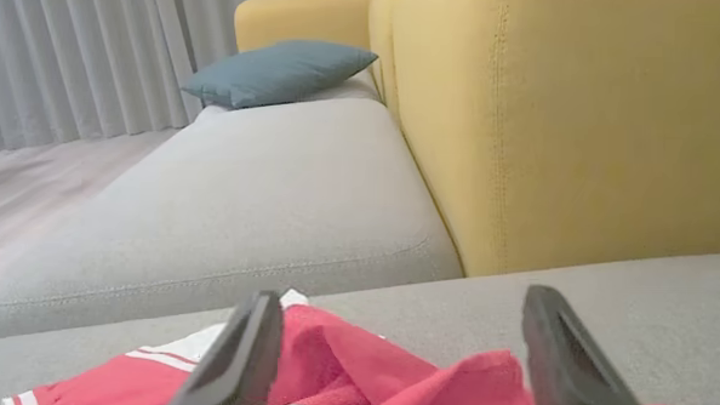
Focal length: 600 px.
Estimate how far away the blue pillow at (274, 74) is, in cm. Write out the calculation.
Actual size: about 53.4 cm
Opposite edges: (195, 96), (365, 50)
Size in the image = sqrt((365 - 195)^2 + (96 - 50)^2) = 176 px
Distance from the camera = focal length * actual size / size in the image = 600 * 53.4 / 176 = 182.0 cm
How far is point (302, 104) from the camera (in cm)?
156.8
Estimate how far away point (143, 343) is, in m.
0.44
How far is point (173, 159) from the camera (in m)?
1.06
